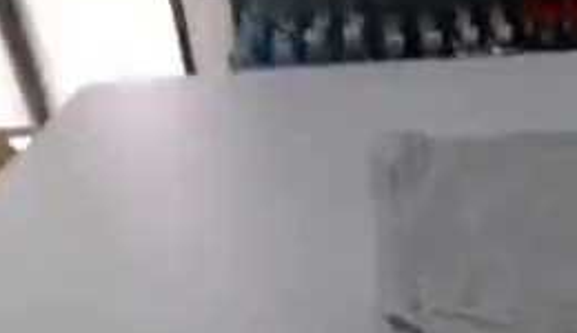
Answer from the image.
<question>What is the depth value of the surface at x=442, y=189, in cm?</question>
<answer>43.7 centimeters</answer>
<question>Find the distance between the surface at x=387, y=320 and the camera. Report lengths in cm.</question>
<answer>34.4 centimeters</answer>
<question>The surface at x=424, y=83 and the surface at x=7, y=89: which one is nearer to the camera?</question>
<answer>The surface at x=424, y=83</answer>
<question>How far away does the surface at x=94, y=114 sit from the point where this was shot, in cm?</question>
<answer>63.9 centimeters</answer>
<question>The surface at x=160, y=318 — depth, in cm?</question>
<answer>37.7 centimeters</answer>
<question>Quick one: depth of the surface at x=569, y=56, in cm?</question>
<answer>63.3 centimeters</answer>
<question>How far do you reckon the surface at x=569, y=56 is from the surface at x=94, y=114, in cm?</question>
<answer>40.3 centimeters</answer>
